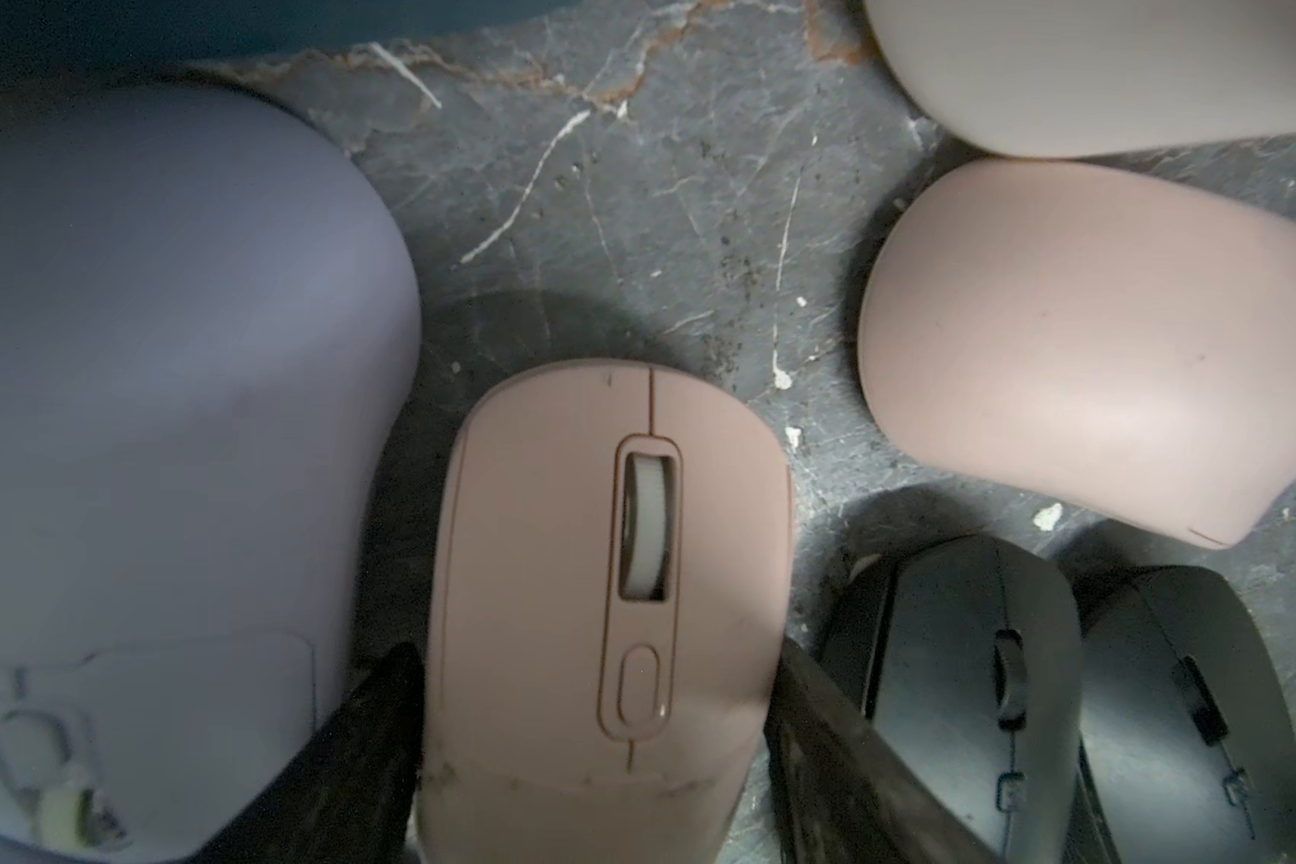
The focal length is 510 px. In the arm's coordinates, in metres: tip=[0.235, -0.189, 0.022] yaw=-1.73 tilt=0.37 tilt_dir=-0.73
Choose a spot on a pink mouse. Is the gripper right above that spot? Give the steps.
Pink mouse: pixel (616, 585)
Where the gripper would land: (594, 677)
Error right in the image ≈ -0.002 m
Error up in the image ≈ 0.029 m
Image right, in the arm's axes = (cos(yaw), sin(yaw)) = (cos(-1.73), sin(-1.73)) = (-0.159, -0.987)
Image up, in the arm's axes = (-sin(yaw), cos(yaw)) = (0.987, -0.159)
Move = error right · image right + error up · image up = -0.002 · (-0.159, -0.987) + 0.029 · (0.987, -0.159) = (0.029, -0.003) m
Target = tip + move = (0.235, -0.189) + (0.029, -0.003) = (0.264, -0.192) m
Length of the move = √(0.029² + (-0.003)²) = 0.029 m
Lined up (within 0.02 m)? 0.029 ≥ 0.02, so no
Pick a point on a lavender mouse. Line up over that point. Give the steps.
Lavender mouse: pixel (104, 388)
Where the gripper would land: (594, 677)
Error right in the image ≈ -0.060 m
Error up in the image ≈ 0.056 m
Image right, in the arm's axes = (cos(yaw), sin(yaw)) = (cos(-1.73), sin(-1.73)) = (-0.159, -0.987)
Image up, in the arm's axes = (-sin(yaw), cos(yaw)) = (0.987, -0.159)
Move = error right · image right + error up · image up = -0.060 · (-0.159, -0.987) + 0.056 · (0.987, -0.159) = (0.065, 0.050) m
Target = tip + move = (0.235, -0.189) + (0.065, 0.050) = (0.300, -0.139) m
Length of the move = √(0.065² + 0.050²) = 0.082 m
Lined up to begin with (within 0.02 m)? 0.082 ≥ 0.02, so no
